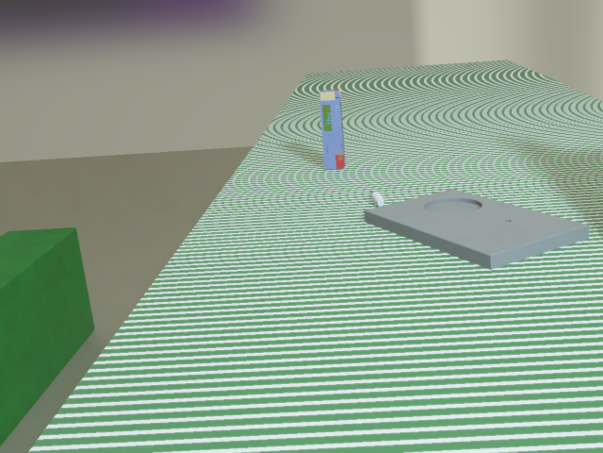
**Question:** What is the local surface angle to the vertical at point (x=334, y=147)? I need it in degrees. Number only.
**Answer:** 0

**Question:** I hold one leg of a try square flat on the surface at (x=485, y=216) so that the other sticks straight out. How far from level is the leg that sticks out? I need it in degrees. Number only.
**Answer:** 90

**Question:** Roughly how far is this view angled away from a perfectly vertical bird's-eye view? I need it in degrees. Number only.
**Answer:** 73

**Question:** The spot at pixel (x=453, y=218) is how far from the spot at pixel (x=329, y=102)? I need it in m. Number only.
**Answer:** 0.280

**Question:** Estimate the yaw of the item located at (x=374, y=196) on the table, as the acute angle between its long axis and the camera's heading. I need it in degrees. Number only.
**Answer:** 4

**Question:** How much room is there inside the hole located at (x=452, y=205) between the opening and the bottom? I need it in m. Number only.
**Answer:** 0.004

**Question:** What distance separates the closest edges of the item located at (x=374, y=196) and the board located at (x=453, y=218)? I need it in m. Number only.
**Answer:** 0.025

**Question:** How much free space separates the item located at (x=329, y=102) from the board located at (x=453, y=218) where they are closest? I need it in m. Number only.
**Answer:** 0.189

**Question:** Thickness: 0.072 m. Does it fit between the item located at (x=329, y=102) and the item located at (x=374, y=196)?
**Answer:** yes

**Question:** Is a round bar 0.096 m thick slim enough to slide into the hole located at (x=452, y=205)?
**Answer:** no

